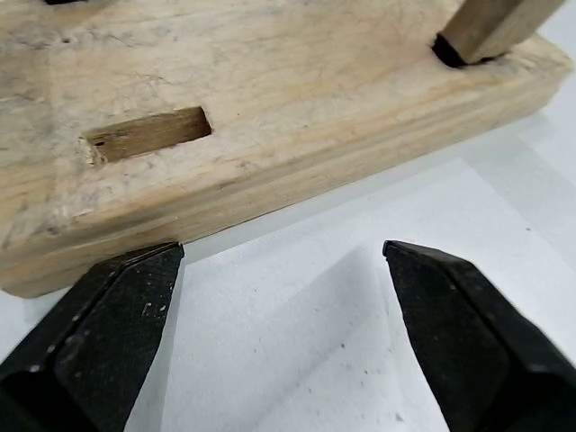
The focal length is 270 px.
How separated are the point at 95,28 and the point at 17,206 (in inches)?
3.30

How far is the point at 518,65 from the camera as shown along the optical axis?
4.70 inches

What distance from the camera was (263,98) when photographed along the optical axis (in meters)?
0.097

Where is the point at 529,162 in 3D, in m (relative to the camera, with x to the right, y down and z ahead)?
(0.120, -0.034, 0.133)

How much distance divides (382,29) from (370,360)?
5.42 inches

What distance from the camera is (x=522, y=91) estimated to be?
0.398ft

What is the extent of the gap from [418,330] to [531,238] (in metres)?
0.081

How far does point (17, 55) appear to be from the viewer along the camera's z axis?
0.101 meters

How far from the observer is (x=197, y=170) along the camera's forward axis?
0.262 ft

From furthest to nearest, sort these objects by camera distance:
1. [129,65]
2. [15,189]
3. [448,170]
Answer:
[448,170]
[129,65]
[15,189]

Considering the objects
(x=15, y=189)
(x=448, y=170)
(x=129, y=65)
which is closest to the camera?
(x=15, y=189)

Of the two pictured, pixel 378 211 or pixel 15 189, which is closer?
pixel 15 189

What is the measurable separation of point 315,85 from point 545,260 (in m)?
0.116

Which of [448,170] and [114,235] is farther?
[448,170]

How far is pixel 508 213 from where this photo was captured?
0.392ft

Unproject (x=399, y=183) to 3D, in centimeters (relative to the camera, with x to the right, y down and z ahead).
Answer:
(5.1, -2.2, 12.4)

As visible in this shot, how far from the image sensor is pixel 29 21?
0.368 ft

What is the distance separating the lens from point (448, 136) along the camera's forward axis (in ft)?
0.416

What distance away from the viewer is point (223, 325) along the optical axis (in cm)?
9.1

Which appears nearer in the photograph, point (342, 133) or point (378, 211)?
point (342, 133)

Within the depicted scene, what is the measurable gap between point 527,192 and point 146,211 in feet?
0.520

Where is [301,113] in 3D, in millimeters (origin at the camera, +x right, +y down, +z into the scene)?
(6, -41, 95)

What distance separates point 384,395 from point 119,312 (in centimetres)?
8.0
